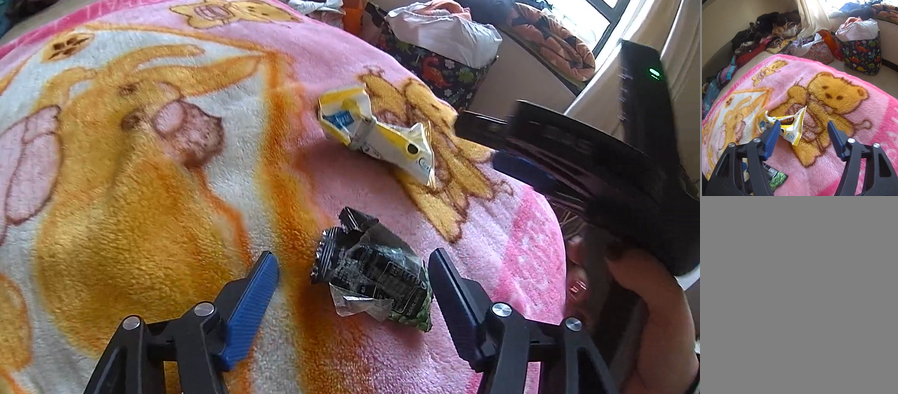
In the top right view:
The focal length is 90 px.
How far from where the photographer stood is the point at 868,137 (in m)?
0.11

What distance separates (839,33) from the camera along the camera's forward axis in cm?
68.9

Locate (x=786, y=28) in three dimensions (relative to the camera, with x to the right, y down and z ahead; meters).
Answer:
(-0.228, -1.124, 1.176)

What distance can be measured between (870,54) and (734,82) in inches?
53.18

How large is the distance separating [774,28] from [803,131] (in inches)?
62.21

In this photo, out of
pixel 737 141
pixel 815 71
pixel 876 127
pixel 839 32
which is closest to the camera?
pixel 876 127

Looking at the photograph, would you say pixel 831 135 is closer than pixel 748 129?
Yes

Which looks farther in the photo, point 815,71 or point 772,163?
point 815,71

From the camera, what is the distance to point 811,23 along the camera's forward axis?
110.3 centimetres

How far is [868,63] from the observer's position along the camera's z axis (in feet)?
2.36

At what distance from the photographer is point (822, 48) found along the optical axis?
1.10 metres

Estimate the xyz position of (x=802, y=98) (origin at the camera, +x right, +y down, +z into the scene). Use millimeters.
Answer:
(5, 1, 217)

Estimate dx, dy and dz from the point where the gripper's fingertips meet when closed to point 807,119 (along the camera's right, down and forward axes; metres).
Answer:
(0.007, 0.005, 0.056)

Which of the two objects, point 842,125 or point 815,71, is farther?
point 815,71

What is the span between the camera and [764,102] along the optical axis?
275 millimetres

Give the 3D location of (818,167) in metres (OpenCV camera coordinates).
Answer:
(0.030, 0.115, 0.118)

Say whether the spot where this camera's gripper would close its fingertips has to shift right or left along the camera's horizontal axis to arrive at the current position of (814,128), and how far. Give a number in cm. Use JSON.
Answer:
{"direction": "right", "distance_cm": 2.0}

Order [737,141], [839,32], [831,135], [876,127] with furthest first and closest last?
1. [839,32]
2. [737,141]
3. [876,127]
4. [831,135]

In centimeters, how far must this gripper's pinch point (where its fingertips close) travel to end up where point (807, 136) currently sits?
5.0

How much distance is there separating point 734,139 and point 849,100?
0.31 m

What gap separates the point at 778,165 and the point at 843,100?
0.18 metres

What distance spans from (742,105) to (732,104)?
12.7 centimetres

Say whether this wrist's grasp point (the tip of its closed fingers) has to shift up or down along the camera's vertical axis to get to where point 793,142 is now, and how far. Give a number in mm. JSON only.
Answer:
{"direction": "down", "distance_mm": 40}

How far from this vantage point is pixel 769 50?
128.1cm

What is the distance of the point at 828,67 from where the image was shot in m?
0.29

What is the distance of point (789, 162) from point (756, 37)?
1.63 metres

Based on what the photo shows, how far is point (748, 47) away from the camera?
45.09 inches
